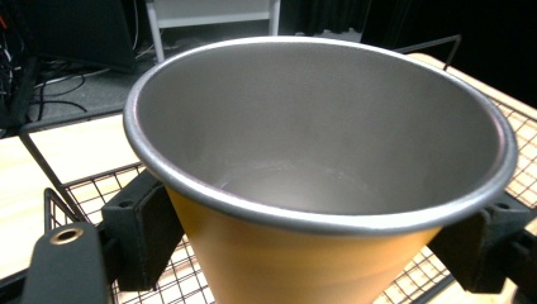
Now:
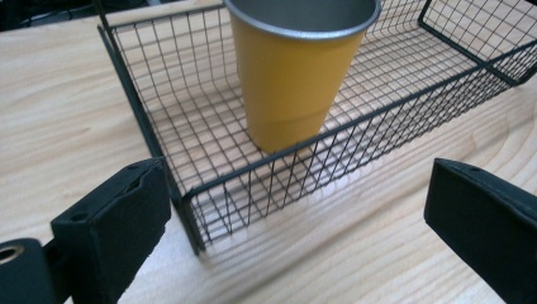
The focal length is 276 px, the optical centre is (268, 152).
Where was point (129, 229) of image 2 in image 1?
on the gripper
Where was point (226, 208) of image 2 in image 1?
out of view
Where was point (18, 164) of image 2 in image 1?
out of view
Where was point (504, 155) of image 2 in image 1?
out of view
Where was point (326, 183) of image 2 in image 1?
out of view
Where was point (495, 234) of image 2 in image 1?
on the gripper
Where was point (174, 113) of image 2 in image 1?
hidden
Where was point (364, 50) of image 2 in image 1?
hidden
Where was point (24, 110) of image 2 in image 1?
out of view
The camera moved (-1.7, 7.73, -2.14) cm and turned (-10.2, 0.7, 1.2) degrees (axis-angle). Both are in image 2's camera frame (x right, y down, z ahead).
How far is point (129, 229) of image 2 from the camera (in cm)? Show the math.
Match in image 1: it moves with the camera, so can't triangulate
Depth by eye ≈ 6.8 cm
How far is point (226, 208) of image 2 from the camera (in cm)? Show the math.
Match in image 1: out of view, so can't triangulate
Depth by eye ≈ 19.4 cm
